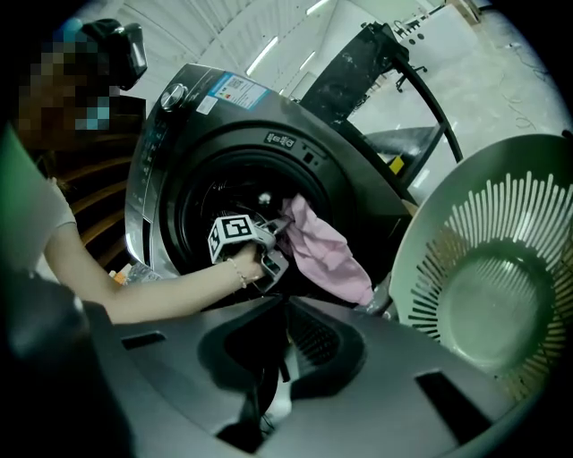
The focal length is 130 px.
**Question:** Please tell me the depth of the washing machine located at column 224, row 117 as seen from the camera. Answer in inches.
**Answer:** 7.7 in

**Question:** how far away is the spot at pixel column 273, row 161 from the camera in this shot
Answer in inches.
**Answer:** 9.9 in

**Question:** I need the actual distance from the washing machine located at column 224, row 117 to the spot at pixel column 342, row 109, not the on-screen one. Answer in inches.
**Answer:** 13.7 in

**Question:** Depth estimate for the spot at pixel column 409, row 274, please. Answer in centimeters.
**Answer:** 15.5 cm

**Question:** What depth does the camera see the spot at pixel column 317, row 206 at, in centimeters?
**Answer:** 29.8 cm

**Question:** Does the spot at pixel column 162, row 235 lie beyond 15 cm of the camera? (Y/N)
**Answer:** Y

